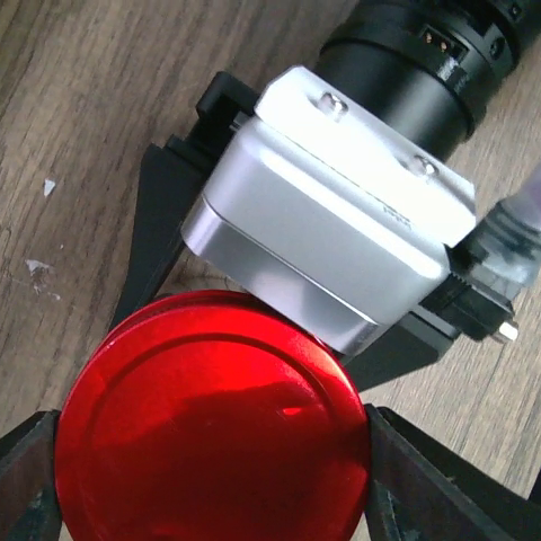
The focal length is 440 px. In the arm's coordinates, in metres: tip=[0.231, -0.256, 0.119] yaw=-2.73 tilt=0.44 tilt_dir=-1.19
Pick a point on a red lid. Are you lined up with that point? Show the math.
Red lid: at (212, 425)
Where the gripper would land: (213, 435)
Gap right in the picture ≈ 0.000 m
Gap up in the picture ≈ 0.004 m
Picture right, in the arm's axes = (cos(yaw), sin(yaw)) = (cos(-2.73), sin(-2.73)) = (-0.916, -0.400)
Picture up, in the arm's axes = (-sin(yaw), cos(yaw)) = (0.400, -0.916)
Move = gap right × picture right + gap up × picture up = 0.000 × (-0.916, -0.400) + 0.004 × (0.400, -0.916) = (0.002, -0.004) m
Goal = tip + move = (0.231, -0.256) + (0.002, -0.004) = (0.233, -0.260) m
Length of the move = √(0.002² + (-0.004)²) = 0.004 m
Lined up (within 0.02 m)? 0.004 < 0.02, so yes
